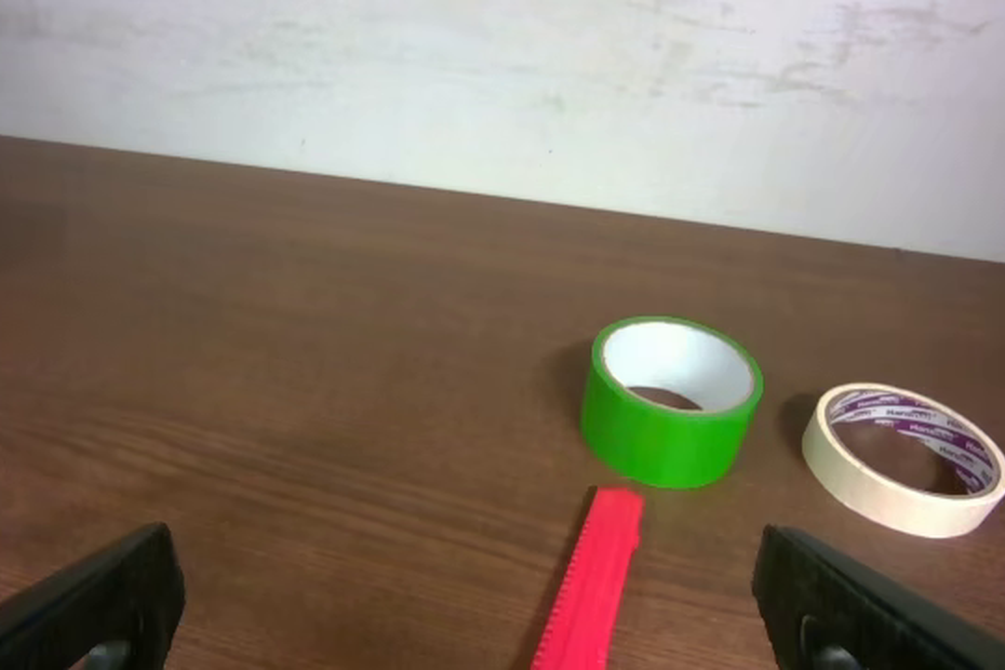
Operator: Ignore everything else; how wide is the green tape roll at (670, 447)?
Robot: 8.0 centimetres
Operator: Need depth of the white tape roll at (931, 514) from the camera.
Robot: 28.8 centimetres
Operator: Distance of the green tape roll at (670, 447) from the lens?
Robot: 30.2 centimetres
